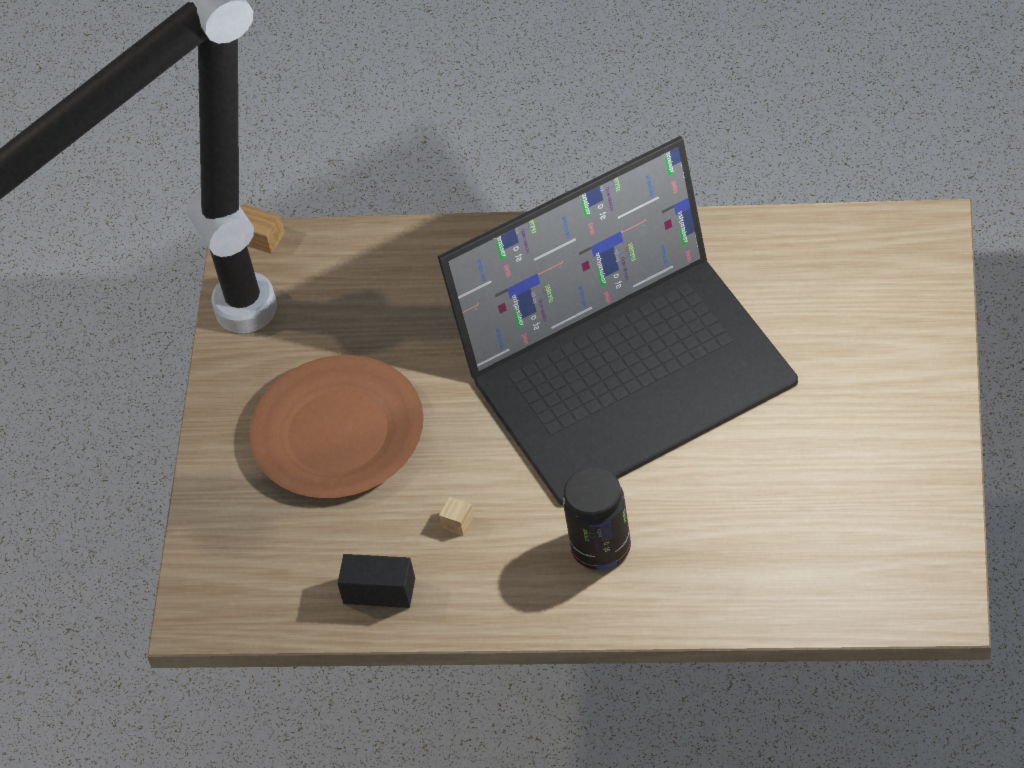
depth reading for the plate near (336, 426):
12.6 ft
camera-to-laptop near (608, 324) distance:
12.7 ft
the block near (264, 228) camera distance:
13.1 ft
